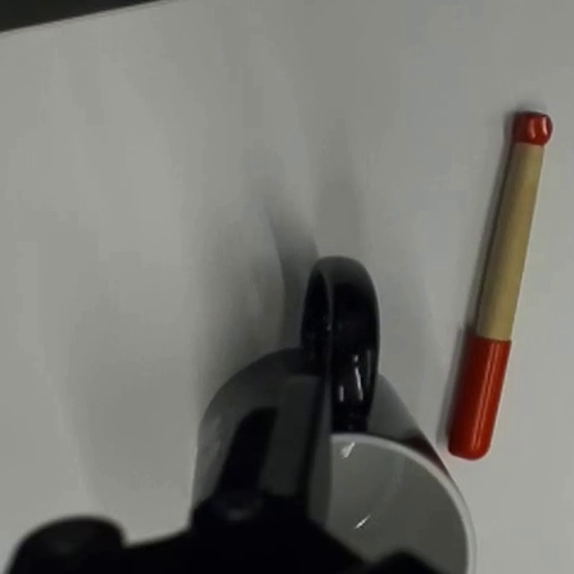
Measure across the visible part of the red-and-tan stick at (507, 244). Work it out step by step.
Real span ≈ 13.8 cm
Edges: (465, 457), (533, 113)
Span in the image = √((533 - 465)² + (457 - 113)²) = 351 px
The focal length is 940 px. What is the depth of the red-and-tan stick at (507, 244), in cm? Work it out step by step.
Depth = focal length · real span / span in the image = 940 · 13.8 / 351 = 37.0 cm
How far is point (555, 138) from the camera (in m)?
0.374
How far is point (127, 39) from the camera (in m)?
0.342
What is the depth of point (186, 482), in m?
0.375
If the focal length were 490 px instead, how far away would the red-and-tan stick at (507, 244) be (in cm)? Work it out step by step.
Depth = focal length · real span / span in the image = 490 · 13.8 / 351 = 19.3 cm
